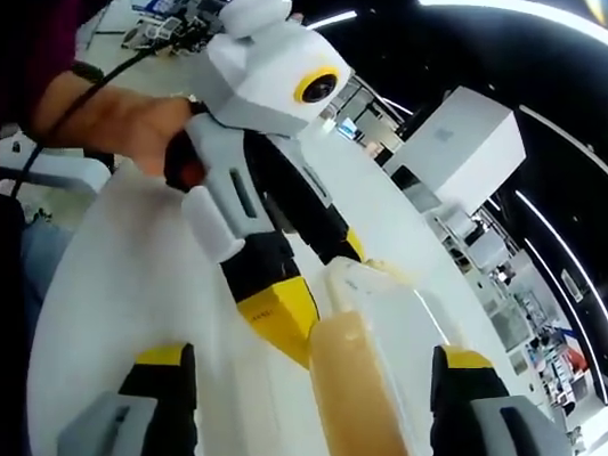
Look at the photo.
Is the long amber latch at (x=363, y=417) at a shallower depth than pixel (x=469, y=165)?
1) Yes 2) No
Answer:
1) Yes
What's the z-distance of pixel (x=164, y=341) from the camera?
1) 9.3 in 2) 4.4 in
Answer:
2) 4.4 in
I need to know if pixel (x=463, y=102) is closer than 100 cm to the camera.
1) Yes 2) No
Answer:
2) No
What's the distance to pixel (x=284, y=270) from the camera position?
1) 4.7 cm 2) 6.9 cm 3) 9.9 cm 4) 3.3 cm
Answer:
3) 9.9 cm
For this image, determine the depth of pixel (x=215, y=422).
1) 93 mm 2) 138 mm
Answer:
1) 93 mm
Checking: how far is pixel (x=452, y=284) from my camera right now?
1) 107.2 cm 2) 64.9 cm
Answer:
2) 64.9 cm
